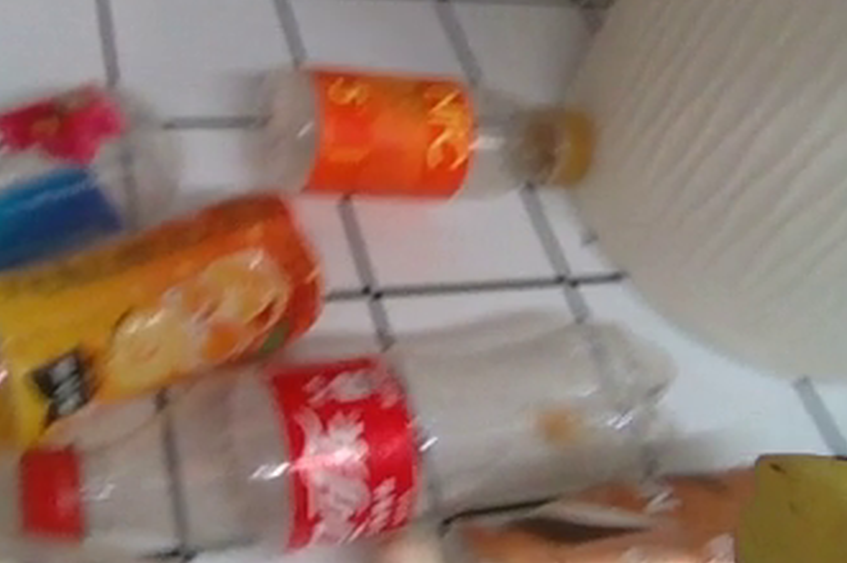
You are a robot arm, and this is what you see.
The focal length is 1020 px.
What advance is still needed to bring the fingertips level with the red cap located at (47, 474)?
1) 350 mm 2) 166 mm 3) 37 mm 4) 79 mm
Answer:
2
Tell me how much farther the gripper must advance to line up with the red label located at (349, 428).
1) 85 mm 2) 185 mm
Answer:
2
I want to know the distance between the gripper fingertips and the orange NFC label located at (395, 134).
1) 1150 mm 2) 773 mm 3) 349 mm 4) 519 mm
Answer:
3
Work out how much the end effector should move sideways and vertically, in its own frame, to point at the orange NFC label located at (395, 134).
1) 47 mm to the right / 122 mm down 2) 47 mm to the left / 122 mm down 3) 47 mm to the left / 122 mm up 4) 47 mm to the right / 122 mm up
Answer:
1
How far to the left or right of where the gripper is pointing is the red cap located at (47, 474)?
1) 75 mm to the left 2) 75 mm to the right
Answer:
1
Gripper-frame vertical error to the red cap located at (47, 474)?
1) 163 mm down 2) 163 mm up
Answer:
1
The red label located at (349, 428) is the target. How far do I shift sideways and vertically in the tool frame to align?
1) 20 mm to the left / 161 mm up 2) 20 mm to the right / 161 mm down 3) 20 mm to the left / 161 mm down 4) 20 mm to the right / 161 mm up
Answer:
2
